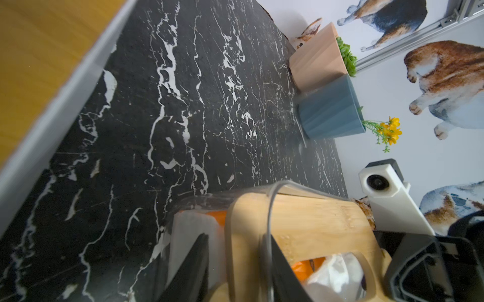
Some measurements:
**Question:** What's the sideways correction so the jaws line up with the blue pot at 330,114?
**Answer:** right: 21.1 cm

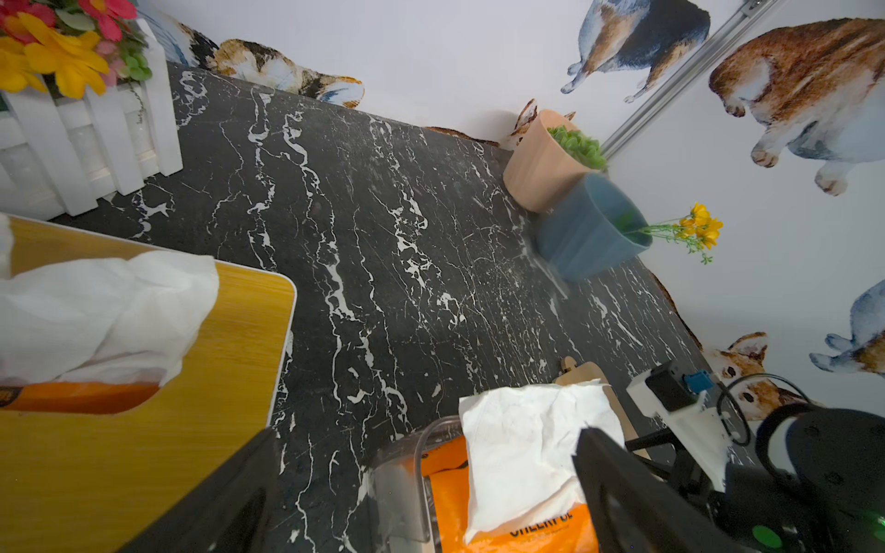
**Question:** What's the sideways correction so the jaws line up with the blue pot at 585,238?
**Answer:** right: 21.8 cm

